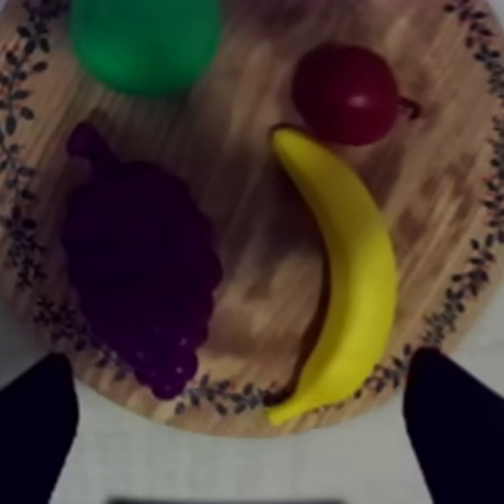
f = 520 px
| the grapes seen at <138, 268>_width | 0.06 m |
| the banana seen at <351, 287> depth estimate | 0.24 m |
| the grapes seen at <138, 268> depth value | 0.21 m |
